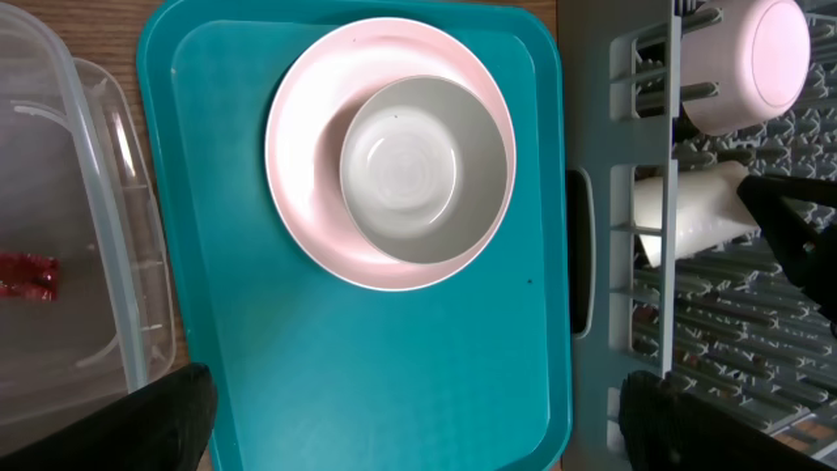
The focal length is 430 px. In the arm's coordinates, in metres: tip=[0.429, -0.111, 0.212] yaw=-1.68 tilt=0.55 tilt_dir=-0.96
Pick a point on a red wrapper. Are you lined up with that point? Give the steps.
Red wrapper: pixel (28, 270)
Where the gripper would land: (285, 254)
Offset right in the picture ≈ -0.132 m
Offset up in the picture ≈ 0.001 m
Picture right, in the arm's axes = (cos(yaw), sin(yaw)) = (cos(-1.68), sin(-1.68)) = (-0.109, -0.994)
Picture up, in the arm's axes = (-sin(yaw), cos(yaw)) = (0.994, -0.109)
Move = offset right × picture right + offset up × picture up = -0.132 × (-0.109, -0.994) + 0.001 × (0.994, -0.109) = (0.015, 0.131) m
New position = tip + move = (0.429, -0.111) + (0.015, 0.131) = (0.444, 0.020) m
Distance to move = √(0.015² + 0.131²) = 0.132 m
Lined up (within 0.02 m)? 0.132 ≥ 0.02, so no
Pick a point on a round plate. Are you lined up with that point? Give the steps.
Round plate: pixel (379, 51)
Where the gripper would land: (285, 254)
Offset right in the picture ≈ 0.064 m
Offset up in the picture ≈ 0.141 m
Picture right, in the arm's axes = (cos(yaw), sin(yaw)) = (cos(-1.68), sin(-1.68)) = (-0.109, -0.994)
Picture up, in the arm's axes = (-sin(yaw), cos(yaw)) = (0.994, -0.109)
Move = offset right × picture right + offset up × picture up = 0.064 × (-0.109, -0.994) + 0.141 × (0.994, -0.109) = (0.133, -0.079) m
New position = tip + move = (0.429, -0.111) + (0.133, -0.079) = (0.562, -0.190) m
Distance to move = √(0.133² + (-0.079)²) = 0.155 m
Lined up (within 0.02 m)? 0.155 ≥ 0.02, so no
